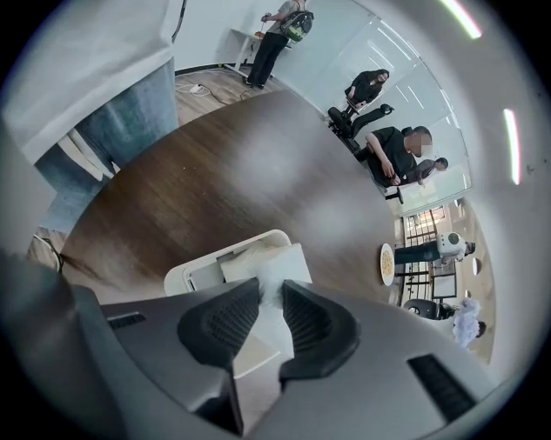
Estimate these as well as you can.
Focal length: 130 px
* **the spot at pixel (x=318, y=228) depth (millimetres):** 279
* **the spot at pixel (x=382, y=193) observed depth (millimetres):** 1133
* **the spot at pixel (x=238, y=166) distance to camera (millimetres):** 225
* **the spot at pixel (x=389, y=285) / the spot at pixel (x=382, y=193) distance (millimetres):** 1123
* **the spot at pixel (x=389, y=285) depth (from camera) (millimetres):** 393
